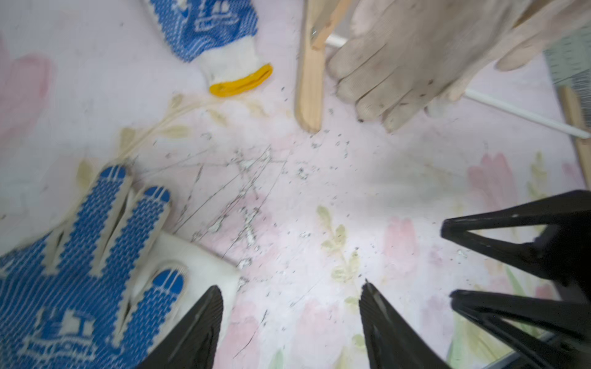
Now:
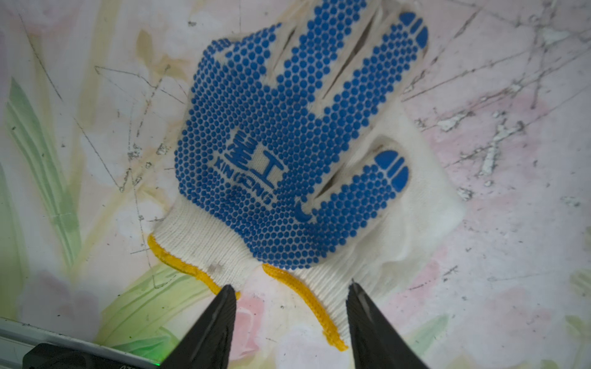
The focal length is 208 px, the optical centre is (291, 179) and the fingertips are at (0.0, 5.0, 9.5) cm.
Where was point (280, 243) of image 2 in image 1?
out of view
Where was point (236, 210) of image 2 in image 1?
out of view
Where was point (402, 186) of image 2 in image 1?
[180, 288]
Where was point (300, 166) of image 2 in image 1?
[100, 313]
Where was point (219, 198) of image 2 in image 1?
out of view
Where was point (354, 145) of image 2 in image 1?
[130, 283]
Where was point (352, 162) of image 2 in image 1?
[136, 293]
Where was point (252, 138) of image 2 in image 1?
[58, 310]
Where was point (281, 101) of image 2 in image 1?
[66, 278]
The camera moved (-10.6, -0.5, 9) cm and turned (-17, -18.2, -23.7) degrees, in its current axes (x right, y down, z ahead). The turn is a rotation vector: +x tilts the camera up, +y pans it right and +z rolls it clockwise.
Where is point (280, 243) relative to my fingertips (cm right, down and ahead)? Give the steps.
Same point in image 1: out of view, so can't triangulate
Depth ~ 12.8 cm
Right of the camera ~ -0.7 cm
Down from the camera ~ 3.7 cm
From the fingertips = (right, down, depth) - fingertips = (-0.7, 3.7, 12.8) - (0.0, 5.0, 9.5) = (-0.7, -1.3, 3.3) cm
Would the fingertips close on that exact spot? no
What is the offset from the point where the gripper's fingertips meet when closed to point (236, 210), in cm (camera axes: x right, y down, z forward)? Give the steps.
Same point in image 1: out of view, so can't triangulate
Depth ~ 13.6 cm
Right of the camera = (x - centre x) * depth / focal length = (236 - 291) * 13.6 / 208 = -3.6 cm
Down from the camera = (y - centre y) * depth / focal length = (210 - 179) * 13.6 / 208 = 2.0 cm
From the fingertips = (right, down, depth) - fingertips = (-3.6, 2.0, 13.6) - (0.0, 5.0, 9.5) = (-3.6, -3.0, 4.1) cm
Would the fingertips close on that exact spot? no
